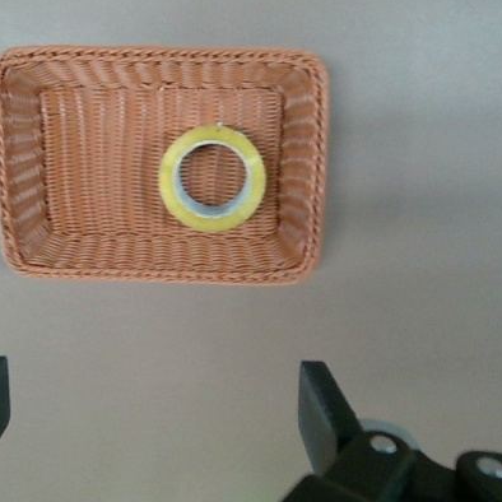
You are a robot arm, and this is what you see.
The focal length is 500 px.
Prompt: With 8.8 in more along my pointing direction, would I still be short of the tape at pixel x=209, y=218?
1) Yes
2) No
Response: 1

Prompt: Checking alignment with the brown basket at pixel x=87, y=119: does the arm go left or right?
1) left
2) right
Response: 1

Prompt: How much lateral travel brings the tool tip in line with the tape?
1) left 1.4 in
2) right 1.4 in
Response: 2

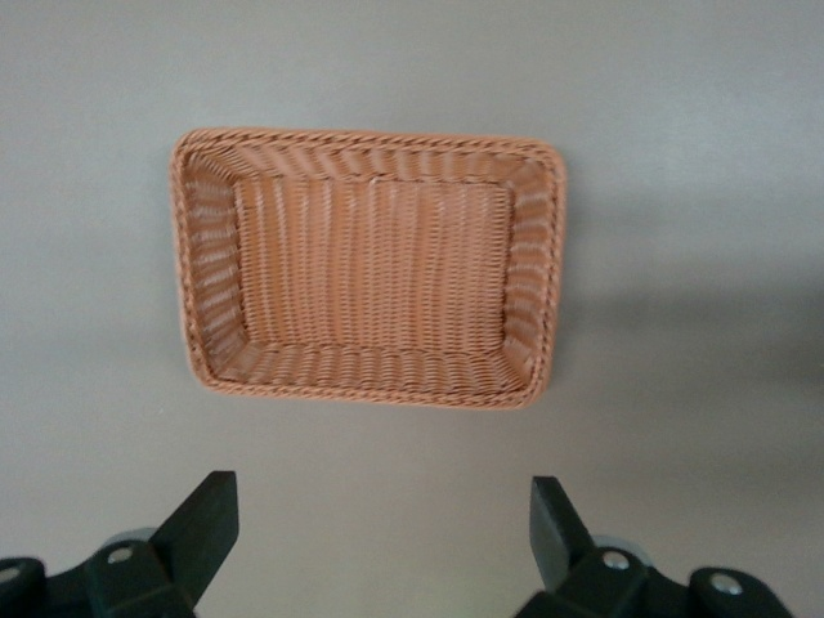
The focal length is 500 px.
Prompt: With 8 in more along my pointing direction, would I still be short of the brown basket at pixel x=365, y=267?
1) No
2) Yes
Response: 2

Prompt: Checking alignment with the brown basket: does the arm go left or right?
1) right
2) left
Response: 2

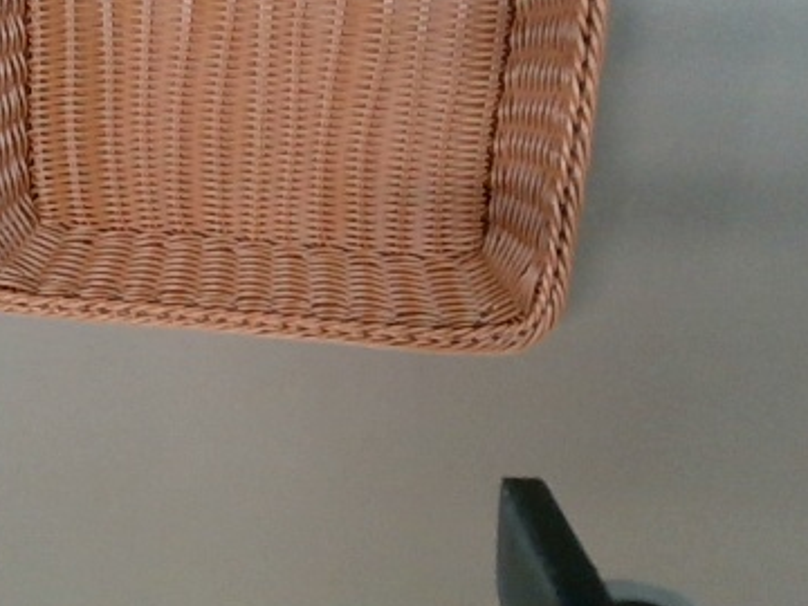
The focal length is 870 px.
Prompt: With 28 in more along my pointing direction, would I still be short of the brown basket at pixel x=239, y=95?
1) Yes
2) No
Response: 2

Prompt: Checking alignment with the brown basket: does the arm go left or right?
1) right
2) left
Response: 2

